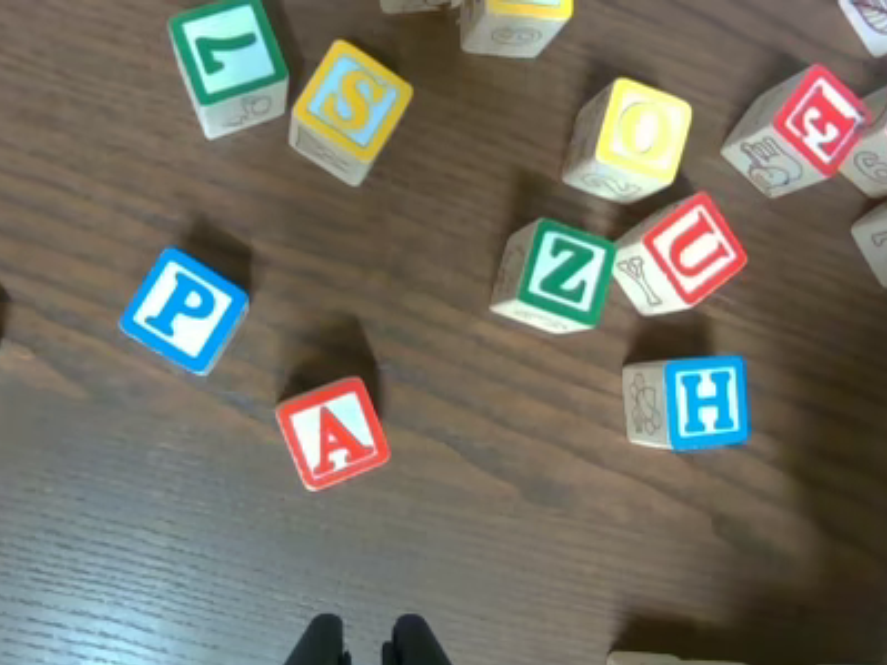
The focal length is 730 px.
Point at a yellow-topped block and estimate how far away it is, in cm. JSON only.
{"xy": [352, 103], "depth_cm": 23.1}
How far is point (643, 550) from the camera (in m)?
0.280
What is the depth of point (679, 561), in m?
0.282
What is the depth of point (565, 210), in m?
0.272
